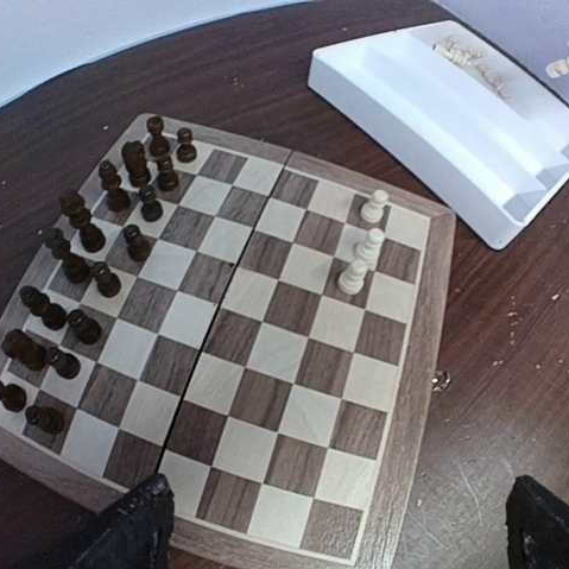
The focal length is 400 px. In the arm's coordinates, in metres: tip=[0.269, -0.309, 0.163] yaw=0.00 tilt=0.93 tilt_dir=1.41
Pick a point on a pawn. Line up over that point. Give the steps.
Pawn: pixel (185, 153)
Going straight down, the gripper lands at: (295, 496)
Offset right in the image ~ -0.098 m
Offset up in the image ~ 0.228 m
Image right, in the arm's axes = (cos(yaw), sin(yaw)) = (cos(0.00), sin(0.00)) = (1.000, 0.000)
Image up, in the arm's axes = (-sin(yaw), cos(yaw)) = (0.000, 1.000)
Move = offset right * image right + offset up * image up = -0.098 * (1.000, 0.000) + 0.228 * (0.000, 1.000) = (-0.098, 0.228) m
Target = tip + move = (0.269, -0.309) + (-0.098, 0.228) = (0.171, -0.081) m
Length of the move = sqrt((-0.098)**2 + 0.228**2) = 0.248 m
Lined up before the move (within 0.02 m)? 0.248 >= 0.02, so no
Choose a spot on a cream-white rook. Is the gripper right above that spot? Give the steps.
Cream-white rook: pixel (372, 210)
Going straight down, the gripper lands at: (295, 496)
Offset right in the image ~ 0.046 m
Offset up in the image ~ 0.191 m
Image right, in the arm's axes = (cos(yaw), sin(yaw)) = (cos(0.00), sin(0.00)) = (1.000, 0.000)
Image up, in the arm's axes = (-sin(yaw), cos(yaw)) = (0.000, 1.000)
Move = offset right * image right + offset up * image up = 0.046 * (1.000, 0.000) + 0.191 * (0.000, 1.000) = (0.046, 0.191) m
Target = tip + move = (0.269, -0.309) + (0.046, 0.191) = (0.315, -0.118) m
Length of the move = sqrt(0.046**2 + 0.191**2) = 0.196 m
Lined up (within 0.02 m)? 0.196 >= 0.02, so no
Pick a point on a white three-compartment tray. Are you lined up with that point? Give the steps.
White three-compartment tray: pixel (494, 155)
Going straight down, the gripper lands at: (295, 496)
Offset right in the image ~ 0.185 m
Offset up in the image ~ 0.305 m
Image right, in the arm's axes = (cos(yaw), sin(yaw)) = (cos(0.00), sin(0.00)) = (1.000, 0.000)
Image up, in the arm's axes = (-sin(yaw), cos(yaw)) = (0.000, 1.000)
Move = offset right * image right + offset up * image up = 0.185 * (1.000, 0.000) + 0.305 * (0.000, 1.000) = (0.185, 0.305) m
Target = tip + move = (0.269, -0.309) + (0.185, 0.305) = (0.454, -0.004) m
Length of the move = sqrt(0.185**2 + 0.305**2) = 0.357 m
Lined up (within 0.02 m)? 0.357 >= 0.02, so no
